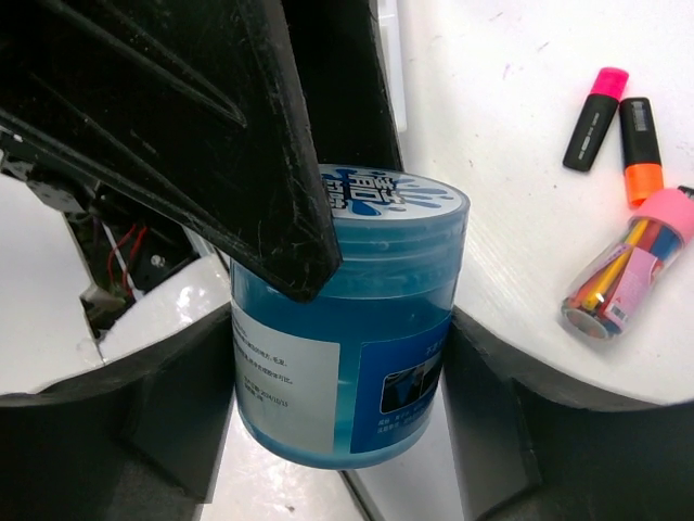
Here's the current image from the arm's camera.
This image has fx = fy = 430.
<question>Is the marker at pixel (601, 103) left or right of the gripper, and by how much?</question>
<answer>Right by 8.8 in</answer>
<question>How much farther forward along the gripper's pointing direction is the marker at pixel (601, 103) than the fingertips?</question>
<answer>Approx. 10.6 in</answer>
